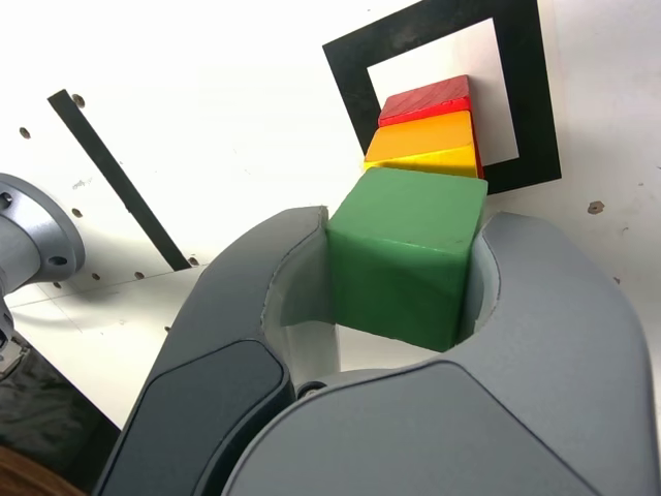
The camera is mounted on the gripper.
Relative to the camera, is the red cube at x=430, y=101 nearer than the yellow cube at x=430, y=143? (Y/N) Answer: N
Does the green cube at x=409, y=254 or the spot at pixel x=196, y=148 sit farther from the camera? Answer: spot at pixel x=196, y=148
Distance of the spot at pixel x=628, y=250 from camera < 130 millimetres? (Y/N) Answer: N
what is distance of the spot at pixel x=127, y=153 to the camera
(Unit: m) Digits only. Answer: 0.278
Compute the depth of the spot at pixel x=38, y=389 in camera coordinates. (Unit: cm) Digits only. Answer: 71.7
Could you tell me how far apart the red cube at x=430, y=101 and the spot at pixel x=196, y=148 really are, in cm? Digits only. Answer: 15.5
